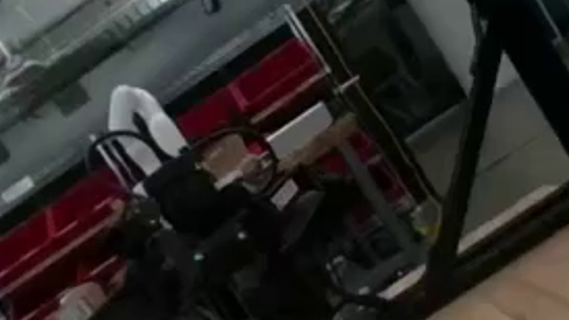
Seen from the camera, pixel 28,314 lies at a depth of 351cm.
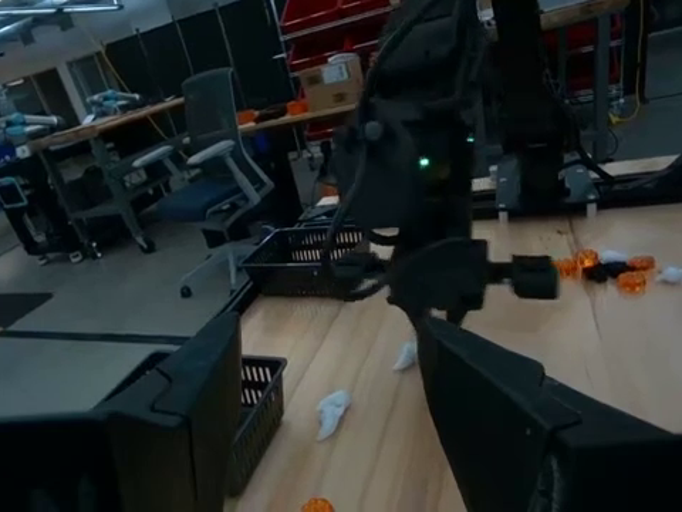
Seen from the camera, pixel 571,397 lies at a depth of 7cm.
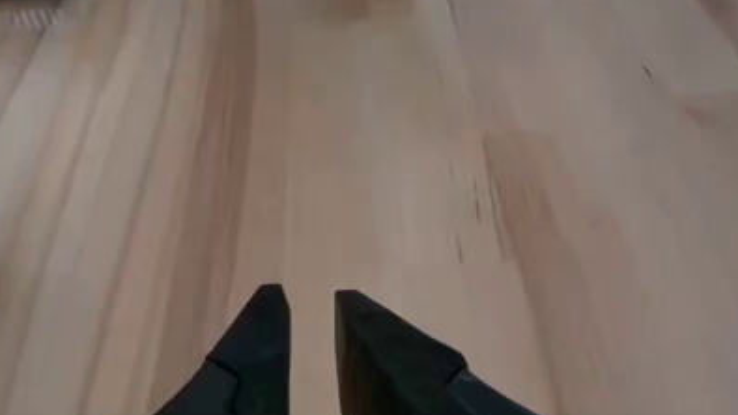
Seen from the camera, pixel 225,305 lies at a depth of 24cm.
